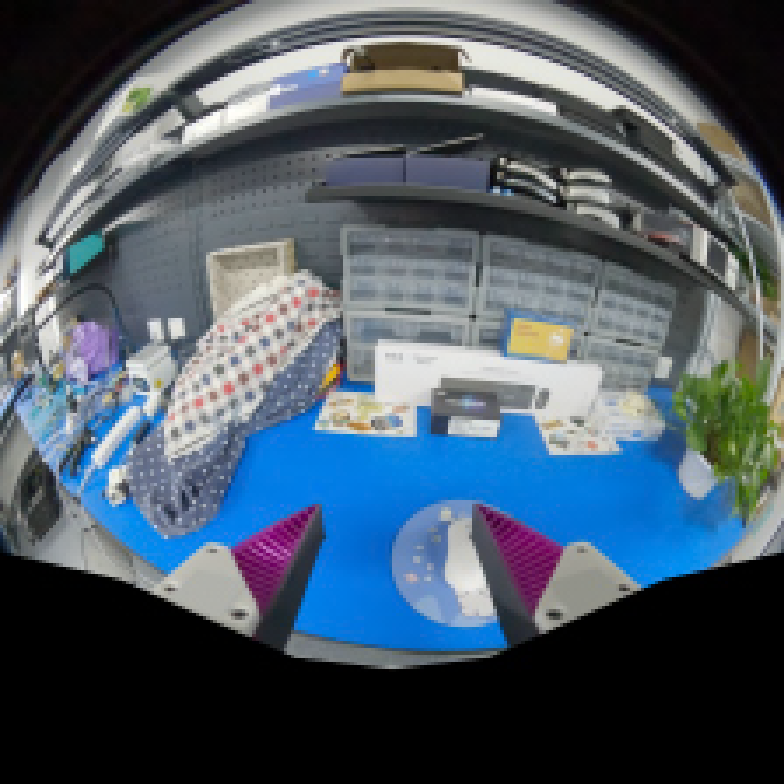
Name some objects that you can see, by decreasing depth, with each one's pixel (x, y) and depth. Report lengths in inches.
1. white woven basket: [232, 274], 30.9 in
2. long white box: [404, 372], 25.8 in
3. small black box: [453, 411], 23.7 in
4. polka dot cloth: [267, 330], 22.8 in
5. yellow and blue box: [523, 334], 22.4 in
6. dark blue storage box: [369, 169], 17.3 in
7. dark blue storage box: [421, 169], 16.7 in
8. polka dot cloth: [187, 495], 15.9 in
9. round mouse pad: [435, 565], 14.7 in

